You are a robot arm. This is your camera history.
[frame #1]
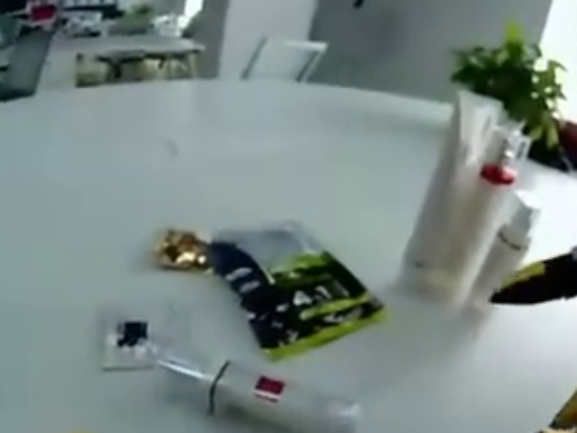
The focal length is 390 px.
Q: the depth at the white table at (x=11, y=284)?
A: about 269 millimeters
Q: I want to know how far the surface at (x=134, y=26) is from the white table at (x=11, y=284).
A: about 4185 millimeters
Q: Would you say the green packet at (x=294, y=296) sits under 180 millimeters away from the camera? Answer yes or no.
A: no
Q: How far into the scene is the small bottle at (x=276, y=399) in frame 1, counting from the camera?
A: about 193 millimeters
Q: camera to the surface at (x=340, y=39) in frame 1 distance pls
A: about 3144 millimeters
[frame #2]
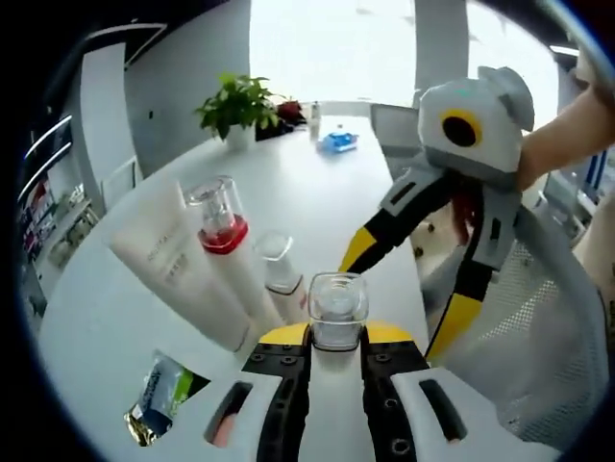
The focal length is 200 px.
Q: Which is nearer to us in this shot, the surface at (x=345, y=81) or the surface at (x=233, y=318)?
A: the surface at (x=233, y=318)
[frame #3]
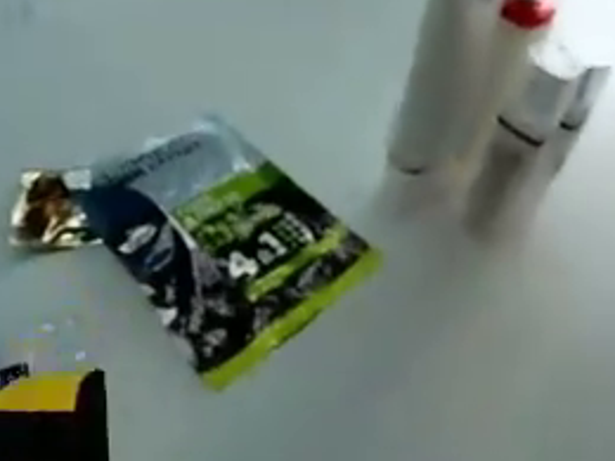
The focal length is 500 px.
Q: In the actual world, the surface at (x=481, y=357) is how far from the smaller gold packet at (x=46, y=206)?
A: about 255 millimeters
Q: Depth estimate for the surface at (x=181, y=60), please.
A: about 372 millimeters
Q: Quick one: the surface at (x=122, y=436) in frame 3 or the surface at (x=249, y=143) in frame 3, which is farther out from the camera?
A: the surface at (x=249, y=143) in frame 3
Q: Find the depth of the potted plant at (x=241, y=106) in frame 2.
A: about 646 millimeters
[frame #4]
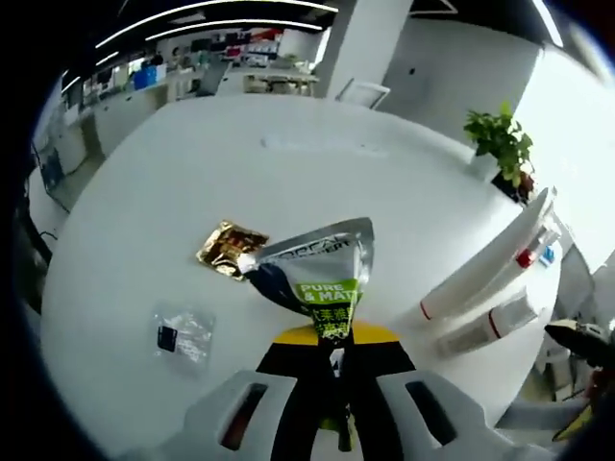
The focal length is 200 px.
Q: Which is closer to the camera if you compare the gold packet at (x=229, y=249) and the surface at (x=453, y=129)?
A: the gold packet at (x=229, y=249)
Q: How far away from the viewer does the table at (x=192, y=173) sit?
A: about 267 millimeters
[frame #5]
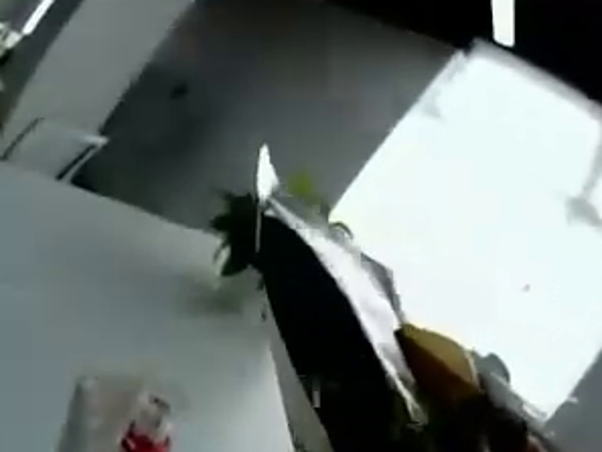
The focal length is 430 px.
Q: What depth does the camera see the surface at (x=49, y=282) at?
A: about 617 millimeters
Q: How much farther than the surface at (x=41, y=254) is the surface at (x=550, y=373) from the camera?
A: about 1224 millimeters
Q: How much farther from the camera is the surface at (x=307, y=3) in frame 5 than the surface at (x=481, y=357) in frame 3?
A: 2791 millimeters
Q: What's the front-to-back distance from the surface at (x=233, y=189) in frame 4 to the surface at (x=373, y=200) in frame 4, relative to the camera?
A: about 56 millimeters
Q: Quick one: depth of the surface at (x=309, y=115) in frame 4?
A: about 563 millimeters
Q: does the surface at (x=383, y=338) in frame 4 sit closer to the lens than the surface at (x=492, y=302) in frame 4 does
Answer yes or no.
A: yes
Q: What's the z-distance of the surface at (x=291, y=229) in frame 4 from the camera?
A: about 241 millimeters
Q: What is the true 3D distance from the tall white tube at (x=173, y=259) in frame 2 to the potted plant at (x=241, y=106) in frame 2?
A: about 818 millimeters
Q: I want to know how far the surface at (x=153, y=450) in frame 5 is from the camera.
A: about 265 millimeters
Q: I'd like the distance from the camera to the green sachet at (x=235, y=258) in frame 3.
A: about 263 millimeters
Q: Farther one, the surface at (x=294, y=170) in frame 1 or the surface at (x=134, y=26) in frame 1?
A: the surface at (x=134, y=26) in frame 1
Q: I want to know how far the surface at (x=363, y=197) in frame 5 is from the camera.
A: about 2545 millimeters
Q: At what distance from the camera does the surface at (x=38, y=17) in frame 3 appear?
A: about 399 millimeters
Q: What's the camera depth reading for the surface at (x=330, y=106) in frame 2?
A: about 1760 millimeters
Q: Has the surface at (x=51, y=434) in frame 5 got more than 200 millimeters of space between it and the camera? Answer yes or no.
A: yes
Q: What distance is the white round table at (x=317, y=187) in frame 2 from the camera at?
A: about 463 millimeters
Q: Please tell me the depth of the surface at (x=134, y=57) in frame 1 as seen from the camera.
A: about 3569 millimeters
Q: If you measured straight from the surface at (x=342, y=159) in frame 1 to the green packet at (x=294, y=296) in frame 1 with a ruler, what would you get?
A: about 362 millimeters
